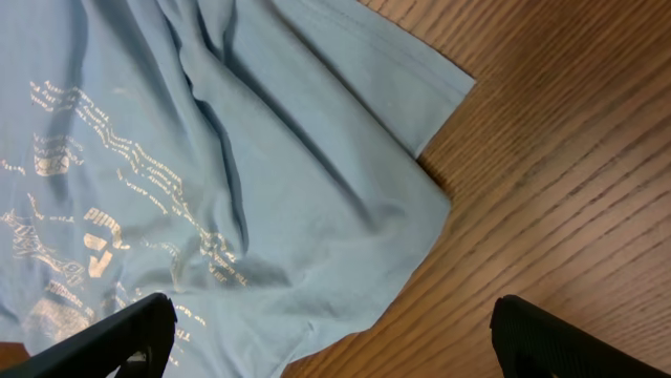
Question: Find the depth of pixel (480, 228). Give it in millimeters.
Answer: I'd estimate 204 millimeters.

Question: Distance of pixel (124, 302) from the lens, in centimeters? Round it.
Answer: 35 centimeters from the camera.

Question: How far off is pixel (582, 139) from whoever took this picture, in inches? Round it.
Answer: That's 7 inches.

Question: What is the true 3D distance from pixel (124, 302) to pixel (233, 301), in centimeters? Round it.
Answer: My estimate is 14 centimeters.

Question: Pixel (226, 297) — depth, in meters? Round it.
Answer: It's roughly 0.30 meters from the lens.

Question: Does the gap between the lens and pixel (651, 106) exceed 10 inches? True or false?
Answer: false

